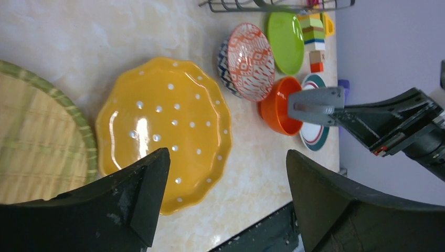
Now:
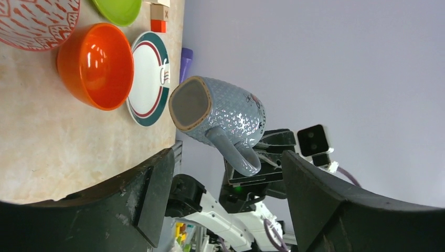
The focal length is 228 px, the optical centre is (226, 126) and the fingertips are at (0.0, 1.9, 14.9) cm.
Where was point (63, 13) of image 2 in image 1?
[266, 77]
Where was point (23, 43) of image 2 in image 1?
[252, 98]
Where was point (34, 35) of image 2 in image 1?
[254, 93]
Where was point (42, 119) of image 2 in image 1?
[253, 144]
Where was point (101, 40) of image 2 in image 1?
[284, 88]
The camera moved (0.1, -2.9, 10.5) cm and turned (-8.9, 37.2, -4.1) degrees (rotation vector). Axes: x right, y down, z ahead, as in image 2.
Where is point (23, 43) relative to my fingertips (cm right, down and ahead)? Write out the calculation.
Same point in image 1: (252, 98)
Lens distortion: small
Without the rotation = (252, 98) rotated by (8.9, -37.2, 4.1) degrees = (93, 49)
Shift in x = 93 - 23 = 70 px
Pixels from centre = 93 - 226 = -133 px
Depth = (focal length × move right - pixels from centre × move ahead) / shift = (228 × 0.1 - (-133) × 10.5) / 70 = (22.8 - (-1396.5)) / 70 = 1419.3 / 70 = 20.3 cm
Right of the camera ≈ -18.3 cm
Down from the camera ≈ -7.4 cm
From the fingertips = (right, down, depth) - fingertips = (-18.3, -7.4, 20.3) - (0.0, 1.9, 14.9) = (-18.3, -9.3, 5.4) cm
Is that point where the fingertips would close? no
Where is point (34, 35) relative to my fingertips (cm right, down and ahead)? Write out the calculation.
Same point in image 1: (254, 93)
Lens distortion: small
Without the rotation = (254, 93) rotated by (8.9, -37.2, 4.1) degrees = (96, 43)
Shift in x = 96 - 34 = 62 px
Pixels from centre = 96 - 226 = -130 px
Depth = (focal length × move right - pixels from centre × move ahead) / shift = (228 × 0.1 - (-130) × 10.5) / 62 = (22.8 - (-1365)) / 62 = 1387.8 / 62 = 22.4 cm
Right of the camera ≈ -19.2 cm
Down from the camera ≈ -9.0 cm
From the fingertips = (right, down, depth) - fingertips = (-19.2, -9.0, 22.4) - (0.0, 1.9, 14.9) = (-19.2, -10.9, 7.5) cm
Is that point where the fingertips would close? no
